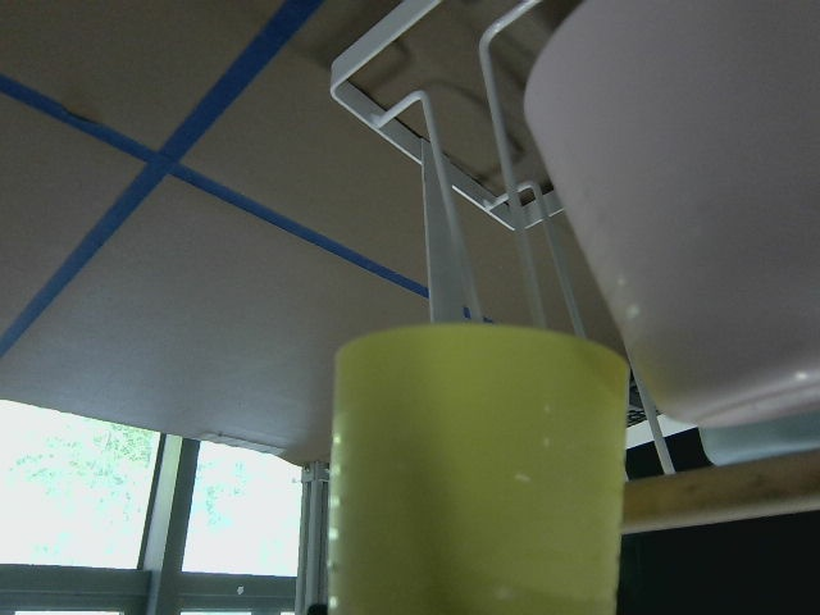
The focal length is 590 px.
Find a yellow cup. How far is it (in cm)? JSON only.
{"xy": [477, 467], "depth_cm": 8.3}
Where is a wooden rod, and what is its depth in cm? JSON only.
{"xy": [775, 486], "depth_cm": 13.6}
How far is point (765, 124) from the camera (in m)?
0.098
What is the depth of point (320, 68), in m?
0.235
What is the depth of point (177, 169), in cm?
28.3
